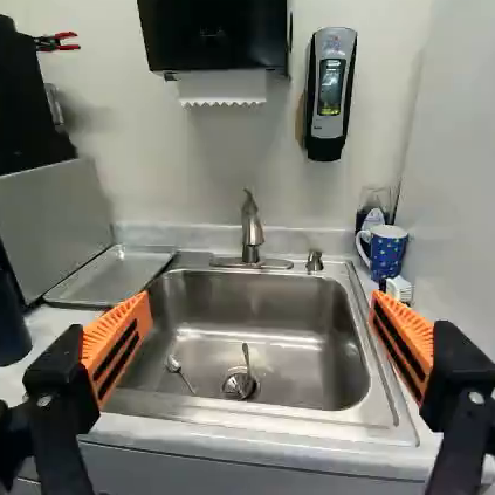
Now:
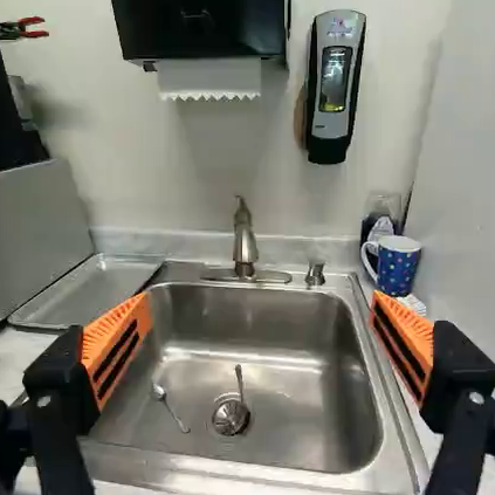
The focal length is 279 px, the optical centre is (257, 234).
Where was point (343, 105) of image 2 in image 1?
[338, 110]
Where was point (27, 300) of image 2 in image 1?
[58, 282]
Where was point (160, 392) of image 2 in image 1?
[176, 365]
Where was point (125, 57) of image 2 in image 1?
[151, 70]
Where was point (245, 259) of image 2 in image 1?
[252, 242]
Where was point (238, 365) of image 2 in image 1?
[244, 344]
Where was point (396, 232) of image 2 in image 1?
[387, 222]
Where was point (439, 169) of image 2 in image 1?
[422, 164]
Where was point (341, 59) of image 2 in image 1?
[336, 70]
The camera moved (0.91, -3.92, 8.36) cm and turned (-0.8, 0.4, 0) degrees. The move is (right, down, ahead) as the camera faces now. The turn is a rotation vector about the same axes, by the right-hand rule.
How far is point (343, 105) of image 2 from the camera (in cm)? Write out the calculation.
Same point in image 1: (338, 110)
Lens distortion: small
With the camera's turn undone = (338, 110) rotated by (0.8, -0.4, 0) degrees = (336, 106)
Disparity in x = 336 - 343 = -7 px, too small to triangulate
Estimated depth ≈ 59.6 cm
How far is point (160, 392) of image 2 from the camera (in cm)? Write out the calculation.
Same point in image 1: (176, 365)
Lens distortion: small
With the camera's turn undone = (176, 365) rotated by (0.8, -0.4, 0) degrees = (174, 361)
Disparity in y = 361 - 392 = -31 px
Pixels from centre = 361 - 234 = 127 px
Depth = (focal length · move down - pixels from centre · move ahead) / disparity = (279 · (-3.92) - 127 · 8.36) / (-31) = (-1093.68 - 1061.72) / (-31) = -2155.4 / (-31) = 69.5 cm
